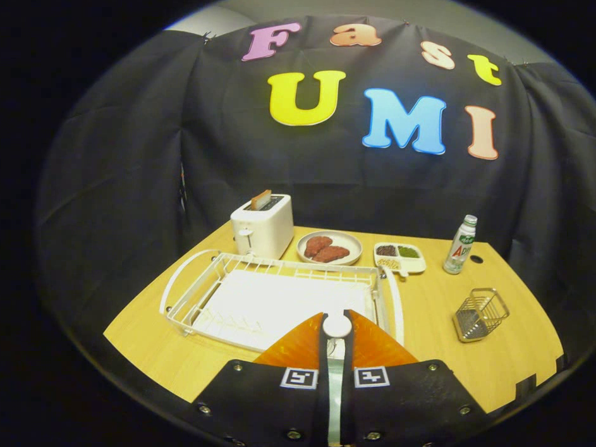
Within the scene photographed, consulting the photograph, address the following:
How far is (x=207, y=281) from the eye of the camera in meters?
0.52

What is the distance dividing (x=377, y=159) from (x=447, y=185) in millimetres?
349

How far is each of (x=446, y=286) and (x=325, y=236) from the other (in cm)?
45.1

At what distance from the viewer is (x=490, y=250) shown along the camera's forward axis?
0.58 m

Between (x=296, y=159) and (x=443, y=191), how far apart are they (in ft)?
2.21

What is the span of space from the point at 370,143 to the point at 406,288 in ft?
2.14

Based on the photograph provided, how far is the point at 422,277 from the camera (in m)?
0.50

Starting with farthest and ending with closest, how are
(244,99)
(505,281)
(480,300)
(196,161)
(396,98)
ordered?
(196,161) > (244,99) > (396,98) > (505,281) > (480,300)

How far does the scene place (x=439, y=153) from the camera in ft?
2.26

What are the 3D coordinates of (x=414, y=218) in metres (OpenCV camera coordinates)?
(0.518, -0.031, 0.826)

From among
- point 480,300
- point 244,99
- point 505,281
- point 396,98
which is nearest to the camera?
point 480,300

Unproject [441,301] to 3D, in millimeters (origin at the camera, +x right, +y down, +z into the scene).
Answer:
(349, 227, 390)

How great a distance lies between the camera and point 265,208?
1.985 ft

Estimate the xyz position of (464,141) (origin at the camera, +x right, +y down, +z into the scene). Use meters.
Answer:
(0.702, -0.438, 0.625)

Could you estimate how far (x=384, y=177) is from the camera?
0.80 m

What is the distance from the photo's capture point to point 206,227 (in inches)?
42.86

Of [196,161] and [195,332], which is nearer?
[195,332]

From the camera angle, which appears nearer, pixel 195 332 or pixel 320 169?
pixel 195 332

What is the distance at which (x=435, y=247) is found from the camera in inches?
26.09

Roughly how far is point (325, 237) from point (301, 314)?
0.36 m

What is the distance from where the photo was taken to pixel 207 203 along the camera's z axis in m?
1.03

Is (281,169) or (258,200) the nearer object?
(258,200)

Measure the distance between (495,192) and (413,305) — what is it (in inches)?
31.86
